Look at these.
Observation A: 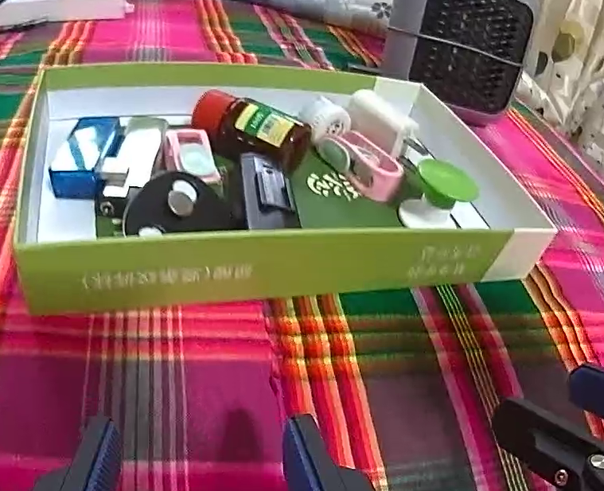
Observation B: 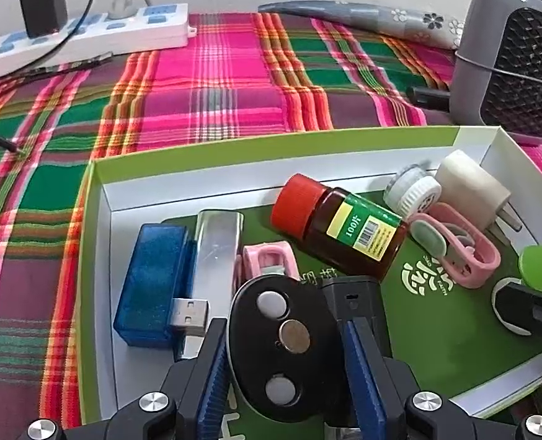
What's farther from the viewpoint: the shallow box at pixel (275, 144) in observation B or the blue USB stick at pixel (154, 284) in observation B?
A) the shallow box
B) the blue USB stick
A) the shallow box
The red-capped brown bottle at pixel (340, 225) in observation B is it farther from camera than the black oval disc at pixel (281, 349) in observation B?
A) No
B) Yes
B) Yes
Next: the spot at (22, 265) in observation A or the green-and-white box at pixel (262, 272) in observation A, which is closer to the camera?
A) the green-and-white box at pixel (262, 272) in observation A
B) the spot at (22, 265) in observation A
B) the spot at (22, 265) in observation A
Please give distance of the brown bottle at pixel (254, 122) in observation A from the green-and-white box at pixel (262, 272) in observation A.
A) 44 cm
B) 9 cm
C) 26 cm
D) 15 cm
B) 9 cm
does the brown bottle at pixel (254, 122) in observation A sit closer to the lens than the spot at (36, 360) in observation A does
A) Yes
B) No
B) No
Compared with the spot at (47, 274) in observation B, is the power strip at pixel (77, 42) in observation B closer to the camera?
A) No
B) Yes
A) No
